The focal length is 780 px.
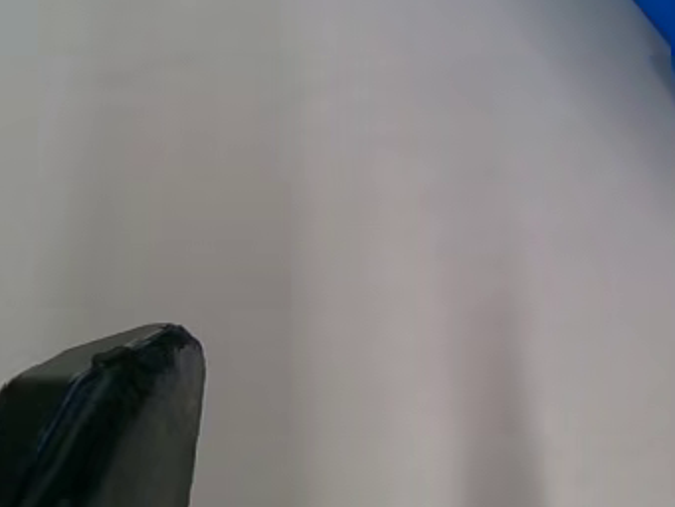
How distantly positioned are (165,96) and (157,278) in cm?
5.4

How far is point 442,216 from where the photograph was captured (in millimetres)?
207

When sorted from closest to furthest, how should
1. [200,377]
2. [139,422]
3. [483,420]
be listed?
[139,422] < [200,377] < [483,420]

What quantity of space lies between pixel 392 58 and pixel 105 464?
0.586 ft

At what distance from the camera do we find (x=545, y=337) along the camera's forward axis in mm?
194

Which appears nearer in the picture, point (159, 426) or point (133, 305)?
point (159, 426)

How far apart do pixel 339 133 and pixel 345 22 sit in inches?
1.43

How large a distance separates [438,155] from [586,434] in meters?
0.08

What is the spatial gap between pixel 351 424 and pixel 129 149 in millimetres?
98

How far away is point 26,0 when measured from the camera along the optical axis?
0.790 feet

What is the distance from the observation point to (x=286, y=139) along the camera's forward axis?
21.9 centimetres

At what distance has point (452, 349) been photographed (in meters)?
0.20

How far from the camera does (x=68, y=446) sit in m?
0.06

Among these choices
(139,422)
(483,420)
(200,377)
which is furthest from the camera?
(483,420)

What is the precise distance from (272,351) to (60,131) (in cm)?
8.8

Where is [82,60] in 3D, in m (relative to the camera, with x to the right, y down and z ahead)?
(-0.073, -0.056, 0.232)

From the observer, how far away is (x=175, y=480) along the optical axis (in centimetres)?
8.7

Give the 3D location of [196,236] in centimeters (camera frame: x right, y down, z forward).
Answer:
(-3.7, -0.4, 21.2)

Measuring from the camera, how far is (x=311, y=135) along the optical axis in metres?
0.22

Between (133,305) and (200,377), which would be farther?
(133,305)

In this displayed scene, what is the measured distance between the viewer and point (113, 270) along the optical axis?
0.691ft

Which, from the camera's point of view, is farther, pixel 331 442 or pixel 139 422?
pixel 331 442

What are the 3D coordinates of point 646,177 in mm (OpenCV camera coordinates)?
(84, -21, 205)
